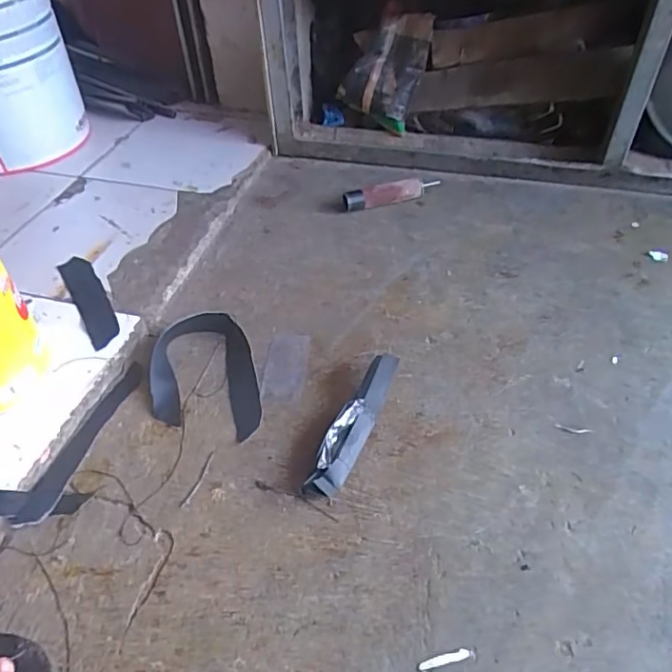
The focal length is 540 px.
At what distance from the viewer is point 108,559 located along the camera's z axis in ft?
1.667

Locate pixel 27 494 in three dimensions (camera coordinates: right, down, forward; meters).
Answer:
(-0.313, 0.161, 0.552)

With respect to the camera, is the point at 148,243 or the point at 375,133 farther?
the point at 375,133

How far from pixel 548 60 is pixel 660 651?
86.5 centimetres

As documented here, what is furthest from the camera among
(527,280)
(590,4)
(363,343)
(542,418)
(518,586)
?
(590,4)

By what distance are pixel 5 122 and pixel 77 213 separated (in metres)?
0.207

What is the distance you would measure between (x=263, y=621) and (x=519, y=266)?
56.7cm

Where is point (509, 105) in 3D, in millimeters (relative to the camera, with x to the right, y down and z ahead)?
(303, -402, 948)

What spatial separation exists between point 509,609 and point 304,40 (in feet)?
3.065

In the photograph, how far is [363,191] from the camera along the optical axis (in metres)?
0.877

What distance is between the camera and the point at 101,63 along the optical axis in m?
1.195

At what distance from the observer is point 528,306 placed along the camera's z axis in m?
0.719

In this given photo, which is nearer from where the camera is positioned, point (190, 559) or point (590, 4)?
point (190, 559)

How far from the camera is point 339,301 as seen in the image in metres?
0.739

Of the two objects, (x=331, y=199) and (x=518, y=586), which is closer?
(x=518, y=586)

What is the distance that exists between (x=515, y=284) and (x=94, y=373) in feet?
1.833

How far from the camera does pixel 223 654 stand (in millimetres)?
446

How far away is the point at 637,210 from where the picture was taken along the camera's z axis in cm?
86.2

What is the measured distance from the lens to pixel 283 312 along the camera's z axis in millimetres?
736

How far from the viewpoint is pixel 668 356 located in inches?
25.27

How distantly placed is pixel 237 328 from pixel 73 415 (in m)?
0.214

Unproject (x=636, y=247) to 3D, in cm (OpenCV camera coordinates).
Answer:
(43.9, -12.9, 79.4)

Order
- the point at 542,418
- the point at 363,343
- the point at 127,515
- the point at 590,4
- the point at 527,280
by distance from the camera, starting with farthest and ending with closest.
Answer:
1. the point at 590,4
2. the point at 527,280
3. the point at 363,343
4. the point at 542,418
5. the point at 127,515
